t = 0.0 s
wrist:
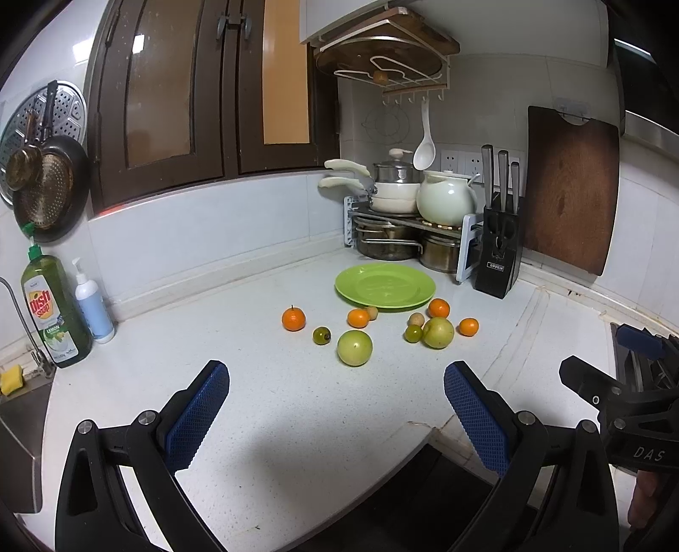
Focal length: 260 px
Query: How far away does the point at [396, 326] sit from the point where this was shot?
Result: About 446 millimeters
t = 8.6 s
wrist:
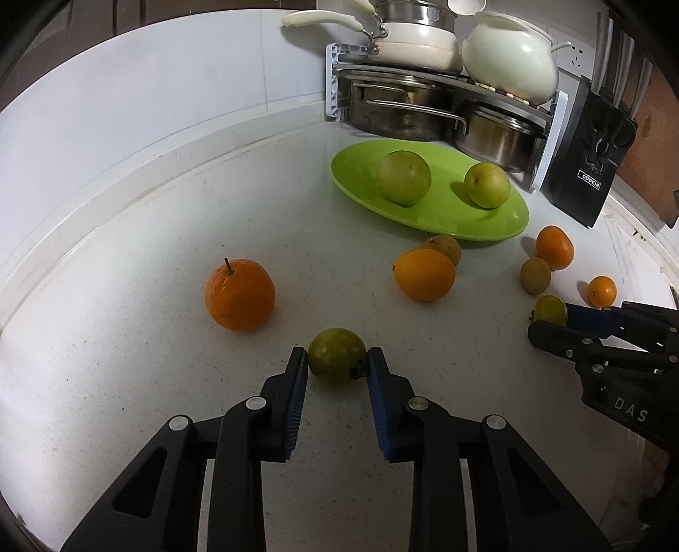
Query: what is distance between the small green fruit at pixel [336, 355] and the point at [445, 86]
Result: About 436 millimeters
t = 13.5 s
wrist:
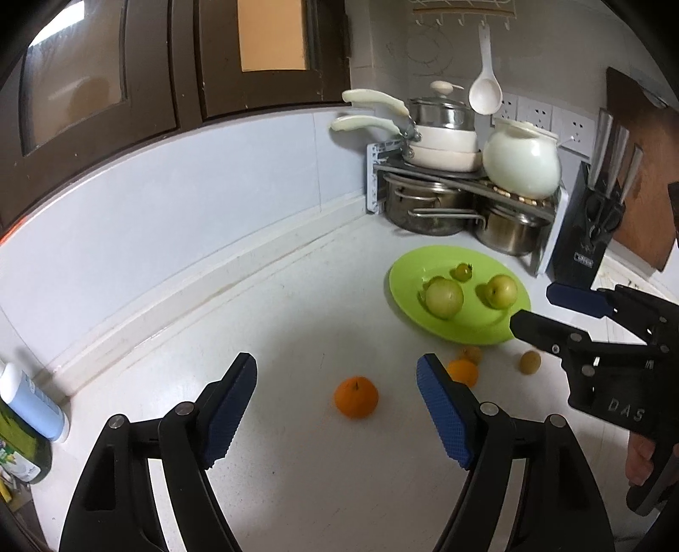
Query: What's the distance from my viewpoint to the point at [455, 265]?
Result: About 408 millimeters
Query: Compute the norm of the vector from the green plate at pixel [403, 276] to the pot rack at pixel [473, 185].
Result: About 217 millimeters
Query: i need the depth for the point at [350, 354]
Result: About 294 millimeters
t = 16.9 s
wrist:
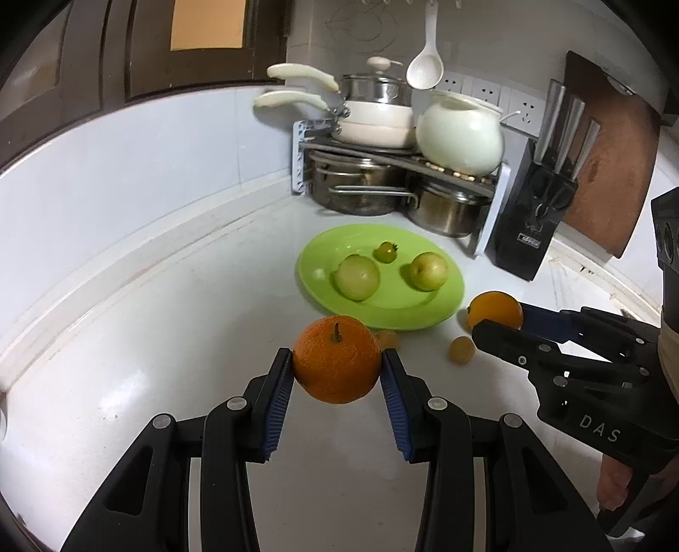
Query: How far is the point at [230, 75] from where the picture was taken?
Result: About 340 millimeters
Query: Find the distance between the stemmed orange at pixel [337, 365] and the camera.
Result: About 100 millimeters
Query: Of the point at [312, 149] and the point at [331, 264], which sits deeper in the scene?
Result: The point at [312, 149]
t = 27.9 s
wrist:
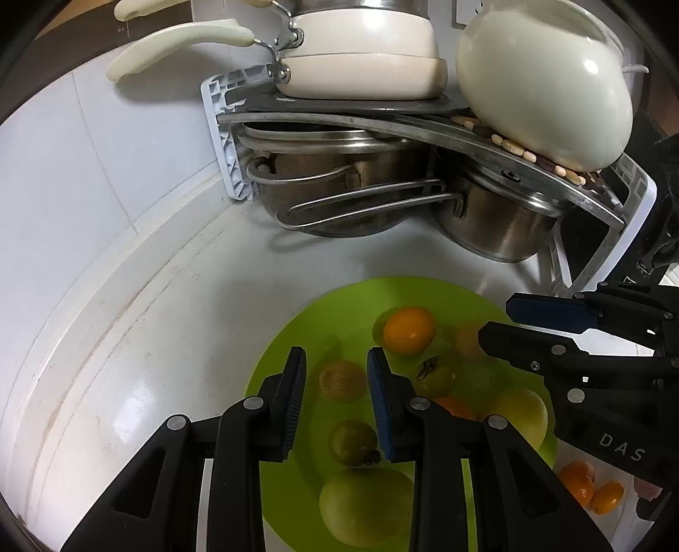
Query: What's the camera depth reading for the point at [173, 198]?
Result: About 238 millimeters
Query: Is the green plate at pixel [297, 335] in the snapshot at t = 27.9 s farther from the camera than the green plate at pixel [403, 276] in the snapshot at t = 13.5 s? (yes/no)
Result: No
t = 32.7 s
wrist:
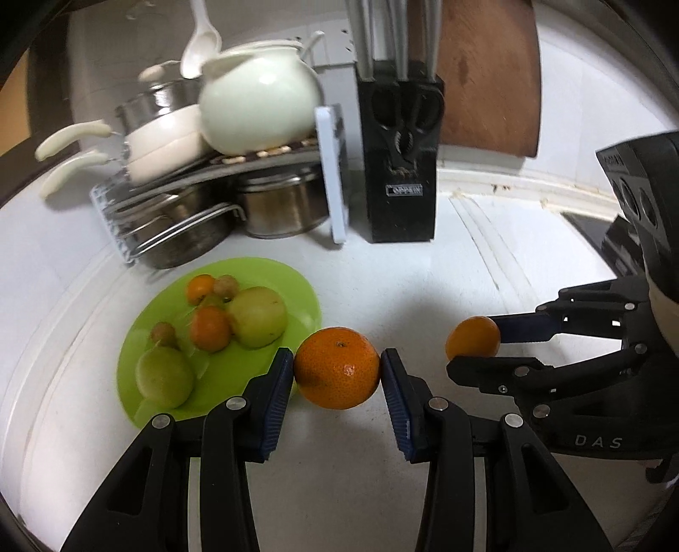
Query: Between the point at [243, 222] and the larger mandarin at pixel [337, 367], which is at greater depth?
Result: The point at [243, 222]
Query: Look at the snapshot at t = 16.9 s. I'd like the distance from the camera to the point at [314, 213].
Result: About 485 millimeters
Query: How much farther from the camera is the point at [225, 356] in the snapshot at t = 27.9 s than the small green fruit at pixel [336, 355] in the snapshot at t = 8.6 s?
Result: 75 millimeters
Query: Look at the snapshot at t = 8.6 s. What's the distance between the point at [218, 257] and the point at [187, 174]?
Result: About 214 millimeters
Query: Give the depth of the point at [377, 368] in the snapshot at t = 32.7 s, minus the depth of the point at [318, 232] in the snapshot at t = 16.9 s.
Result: -318 millimeters
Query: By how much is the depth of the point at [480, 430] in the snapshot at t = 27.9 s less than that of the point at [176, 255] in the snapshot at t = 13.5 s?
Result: 260 millimeters
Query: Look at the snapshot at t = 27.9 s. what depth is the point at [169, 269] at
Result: About 244 millimeters
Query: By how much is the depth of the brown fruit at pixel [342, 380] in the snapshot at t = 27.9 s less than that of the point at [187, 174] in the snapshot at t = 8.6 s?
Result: 145 millimeters
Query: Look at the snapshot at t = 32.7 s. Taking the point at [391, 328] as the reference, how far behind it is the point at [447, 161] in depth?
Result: About 190 millimeters
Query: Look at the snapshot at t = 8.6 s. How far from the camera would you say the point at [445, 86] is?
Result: About 299 millimeters
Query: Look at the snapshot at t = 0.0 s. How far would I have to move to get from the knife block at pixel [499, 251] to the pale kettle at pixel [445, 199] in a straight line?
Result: About 167 millimeters
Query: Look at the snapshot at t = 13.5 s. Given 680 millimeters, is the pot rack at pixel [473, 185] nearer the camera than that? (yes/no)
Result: Yes
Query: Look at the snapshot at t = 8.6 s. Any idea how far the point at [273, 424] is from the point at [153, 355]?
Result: About 114 millimeters
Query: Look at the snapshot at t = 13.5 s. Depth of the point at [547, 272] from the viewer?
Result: About 392 millimeters
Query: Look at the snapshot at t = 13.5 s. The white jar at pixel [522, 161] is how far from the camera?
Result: About 298 millimeters
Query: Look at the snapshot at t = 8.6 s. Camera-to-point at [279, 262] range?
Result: About 184 millimeters
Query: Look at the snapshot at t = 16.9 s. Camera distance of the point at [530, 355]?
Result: About 99 millimeters
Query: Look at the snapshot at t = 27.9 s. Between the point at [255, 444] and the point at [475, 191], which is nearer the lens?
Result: The point at [255, 444]
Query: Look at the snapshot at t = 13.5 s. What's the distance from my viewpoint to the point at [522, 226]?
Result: About 391 millimeters
